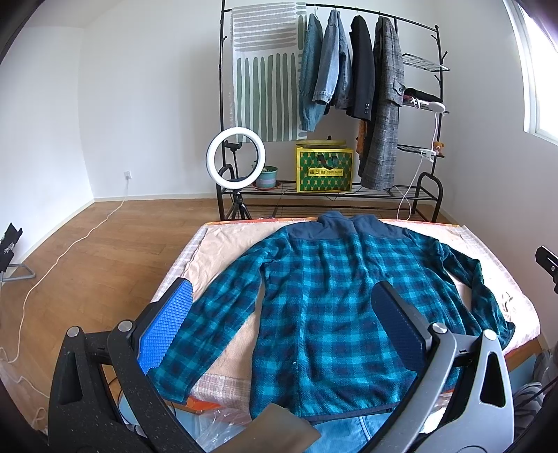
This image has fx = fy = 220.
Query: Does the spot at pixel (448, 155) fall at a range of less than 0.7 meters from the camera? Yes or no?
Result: No.
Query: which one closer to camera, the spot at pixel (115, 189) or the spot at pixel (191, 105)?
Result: The spot at pixel (191, 105).
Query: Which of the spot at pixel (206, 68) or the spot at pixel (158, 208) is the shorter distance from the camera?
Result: The spot at pixel (206, 68).
